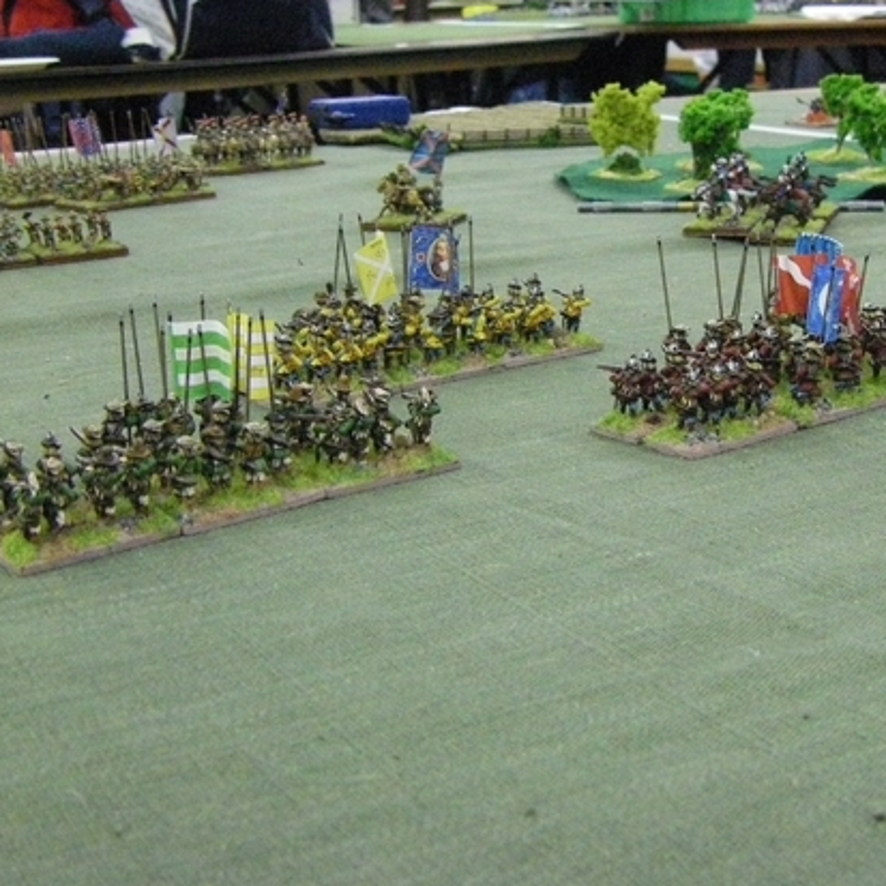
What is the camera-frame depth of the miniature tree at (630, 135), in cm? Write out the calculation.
Edge pixels: (619, 84), (620, 177)
True size across the line of sight ≈ 5.4 cm
Apparent size = √((620 - 619)² + (177 - 84)²) = 93 px
Focal length ≈ 1790 px
Depth = focal length · true size / apparent size = 1790 · 5.4 / 93 = 103.9 cm
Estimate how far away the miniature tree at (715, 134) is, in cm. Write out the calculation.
Edge pixels: (705, 92), (705, 179)
True size across the line of sight ≈ 4.8 cm
Apparent size = 179 - 92 = 87 px
Depth = focal length · true size / apparent size = 1790 · 4.8 / 87 = 98.8 cm
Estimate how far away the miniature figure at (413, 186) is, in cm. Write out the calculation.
Edge pixels: (424, 131), (424, 223)
True size across the line of sight ≈ 4.5 cm
Apparent size = 223 - 131 = 92 px
Depth = focal length · true size / apparent size = 1790 · 4.5 / 92 = 87.6 cm
